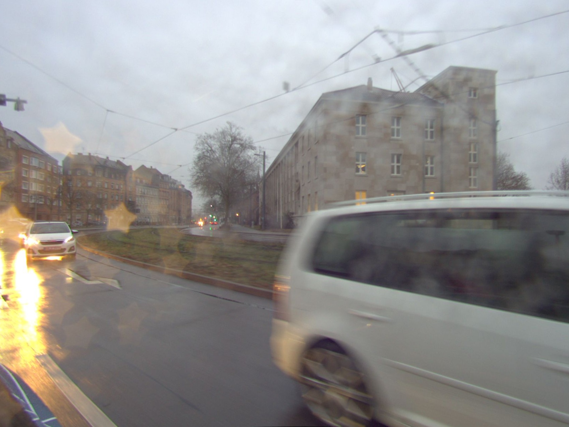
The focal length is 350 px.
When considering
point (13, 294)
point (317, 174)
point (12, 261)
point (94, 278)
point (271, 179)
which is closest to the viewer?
point (13, 294)

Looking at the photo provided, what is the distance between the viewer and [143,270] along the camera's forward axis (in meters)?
10.5

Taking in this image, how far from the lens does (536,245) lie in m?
1.70

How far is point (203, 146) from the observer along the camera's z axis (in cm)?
5722

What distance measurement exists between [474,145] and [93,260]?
34.1 metres

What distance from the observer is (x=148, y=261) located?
39.6 feet

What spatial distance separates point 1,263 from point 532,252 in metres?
16.4

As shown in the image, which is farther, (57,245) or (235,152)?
(235,152)

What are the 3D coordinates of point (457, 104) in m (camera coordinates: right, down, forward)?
(0.99, -0.61, 1.98)

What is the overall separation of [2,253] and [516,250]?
73.3ft

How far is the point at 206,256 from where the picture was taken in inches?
554

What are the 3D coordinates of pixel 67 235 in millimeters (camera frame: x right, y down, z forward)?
(-8800, 862, 14869)

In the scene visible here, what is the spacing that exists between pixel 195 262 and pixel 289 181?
43028mm

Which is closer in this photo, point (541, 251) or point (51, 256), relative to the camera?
point (541, 251)

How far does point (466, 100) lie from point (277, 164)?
6293 cm

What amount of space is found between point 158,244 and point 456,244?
21860 millimetres

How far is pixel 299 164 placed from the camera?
1749 inches

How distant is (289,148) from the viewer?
51509 millimetres

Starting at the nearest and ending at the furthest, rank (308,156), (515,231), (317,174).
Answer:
(515,231)
(317,174)
(308,156)

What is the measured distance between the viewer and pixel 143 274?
9.80 metres

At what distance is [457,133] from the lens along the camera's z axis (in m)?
33.2

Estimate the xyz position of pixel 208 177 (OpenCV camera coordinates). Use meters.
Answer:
(-11.64, -5.43, 55.00)

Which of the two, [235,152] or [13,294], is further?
[235,152]
